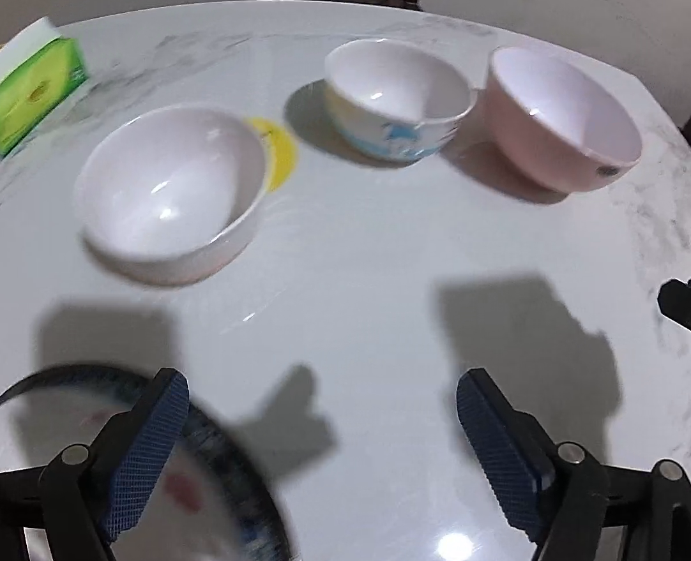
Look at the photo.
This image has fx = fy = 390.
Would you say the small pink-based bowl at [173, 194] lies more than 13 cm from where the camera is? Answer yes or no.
yes
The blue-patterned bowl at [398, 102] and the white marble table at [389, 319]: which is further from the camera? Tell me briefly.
The blue-patterned bowl, I'd say.
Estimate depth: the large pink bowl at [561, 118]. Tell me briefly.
About 32 cm from the camera.
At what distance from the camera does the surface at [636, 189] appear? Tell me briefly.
Its depth is about 35 cm.
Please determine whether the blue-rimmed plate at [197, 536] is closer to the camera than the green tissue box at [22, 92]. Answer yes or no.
yes
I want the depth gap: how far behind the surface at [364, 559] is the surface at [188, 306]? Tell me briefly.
5 cm, approximately.
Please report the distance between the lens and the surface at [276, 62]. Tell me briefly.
Around 35 cm.
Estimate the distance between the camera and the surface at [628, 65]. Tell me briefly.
112 cm.
